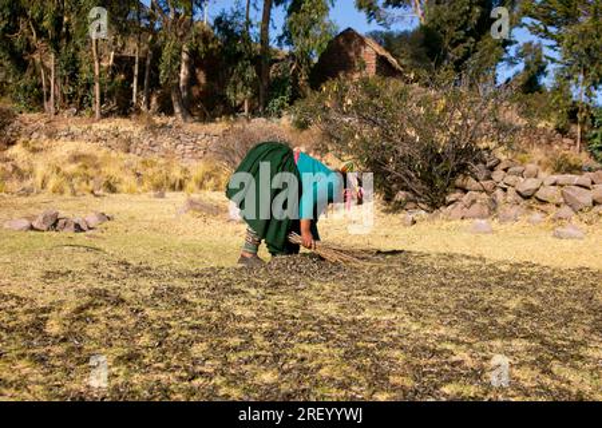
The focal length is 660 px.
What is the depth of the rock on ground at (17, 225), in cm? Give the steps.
Opposite edges: (4, 223), (31, 224)
Real size: about 34.2 cm
Size in pixels = sqrt((31 - 4)^2 + (224 - 223)^2) = 27 px
Distance from the camera = focal length * real size / size in pixels = 660 * 34.2 / 27 = 836.0 cm
